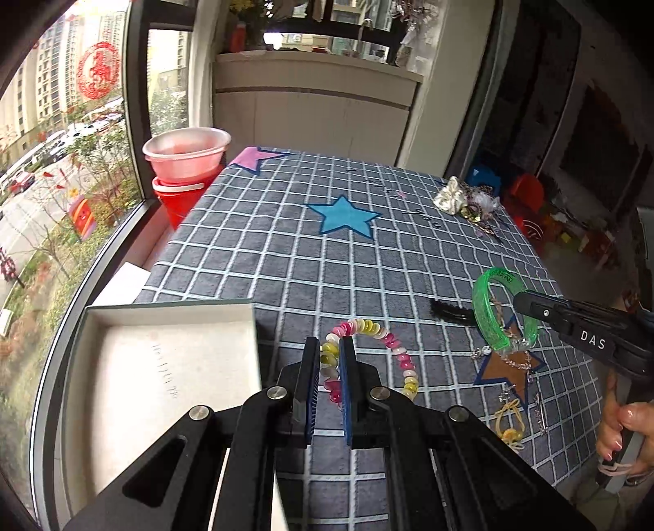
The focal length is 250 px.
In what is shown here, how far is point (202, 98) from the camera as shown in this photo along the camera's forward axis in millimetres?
952

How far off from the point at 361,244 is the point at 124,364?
34.1cm

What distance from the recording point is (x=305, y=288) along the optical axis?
0.293 meters

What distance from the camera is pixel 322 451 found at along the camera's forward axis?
177mm

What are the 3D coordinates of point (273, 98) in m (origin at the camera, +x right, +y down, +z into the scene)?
(-0.304, -0.977, 1.081)

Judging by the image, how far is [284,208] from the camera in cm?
39.8

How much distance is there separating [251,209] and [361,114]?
1157mm

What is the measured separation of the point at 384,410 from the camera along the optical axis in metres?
0.071

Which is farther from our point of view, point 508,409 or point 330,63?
point 330,63

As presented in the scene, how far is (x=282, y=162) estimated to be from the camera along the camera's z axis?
0.534 m

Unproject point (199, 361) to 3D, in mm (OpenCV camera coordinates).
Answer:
(-123, 78, 207)

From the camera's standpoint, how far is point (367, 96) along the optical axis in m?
1.088

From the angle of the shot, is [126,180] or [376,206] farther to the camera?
[126,180]

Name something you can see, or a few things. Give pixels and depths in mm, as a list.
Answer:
- open white cardboard box [172, 368]: 195 mm

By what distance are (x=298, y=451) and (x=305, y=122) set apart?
1.451 m

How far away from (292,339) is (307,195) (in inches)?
11.18

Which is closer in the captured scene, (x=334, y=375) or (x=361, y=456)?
(x=334, y=375)

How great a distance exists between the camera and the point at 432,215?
1.530 ft
